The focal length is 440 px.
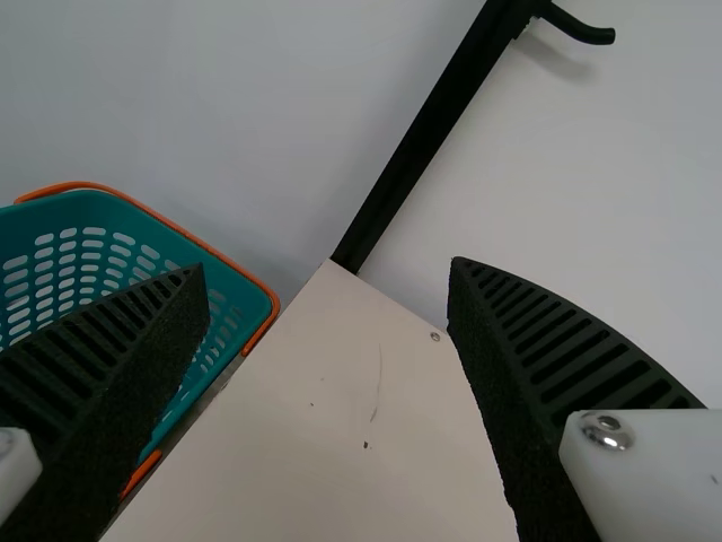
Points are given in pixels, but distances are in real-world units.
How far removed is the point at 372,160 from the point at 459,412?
0.322 metres

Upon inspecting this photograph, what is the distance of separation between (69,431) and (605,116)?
1.855 feet

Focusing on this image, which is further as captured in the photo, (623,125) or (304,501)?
(623,125)

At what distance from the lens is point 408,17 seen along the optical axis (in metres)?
0.487

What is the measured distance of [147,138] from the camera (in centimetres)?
63.9

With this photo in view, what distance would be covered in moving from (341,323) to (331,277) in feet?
0.246

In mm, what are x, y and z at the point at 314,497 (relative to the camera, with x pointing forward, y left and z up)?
(332, 36, -177)

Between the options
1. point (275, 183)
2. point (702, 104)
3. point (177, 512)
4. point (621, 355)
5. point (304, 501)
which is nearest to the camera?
point (621, 355)

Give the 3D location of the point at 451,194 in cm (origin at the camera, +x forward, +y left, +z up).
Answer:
(56.9, -11.7, 8.9)

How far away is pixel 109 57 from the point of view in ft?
1.960

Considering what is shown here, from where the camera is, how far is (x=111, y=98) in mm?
626

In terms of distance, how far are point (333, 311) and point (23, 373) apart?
1.374ft

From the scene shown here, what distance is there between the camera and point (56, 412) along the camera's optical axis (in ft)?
0.249

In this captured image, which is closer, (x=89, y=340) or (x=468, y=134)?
(x=89, y=340)

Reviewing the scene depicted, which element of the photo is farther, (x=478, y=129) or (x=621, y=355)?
(x=478, y=129)

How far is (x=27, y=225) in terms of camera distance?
1.486 feet

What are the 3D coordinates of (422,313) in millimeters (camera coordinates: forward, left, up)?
(655, -91, -73)

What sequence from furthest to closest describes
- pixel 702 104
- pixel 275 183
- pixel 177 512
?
pixel 275 183
pixel 702 104
pixel 177 512

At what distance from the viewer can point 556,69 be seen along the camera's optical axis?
48.5 centimetres

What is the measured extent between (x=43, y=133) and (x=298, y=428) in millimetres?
641

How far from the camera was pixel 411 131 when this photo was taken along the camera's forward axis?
49.1 cm

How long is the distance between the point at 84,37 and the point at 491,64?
54.4 cm

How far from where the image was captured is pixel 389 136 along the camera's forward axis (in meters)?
0.549
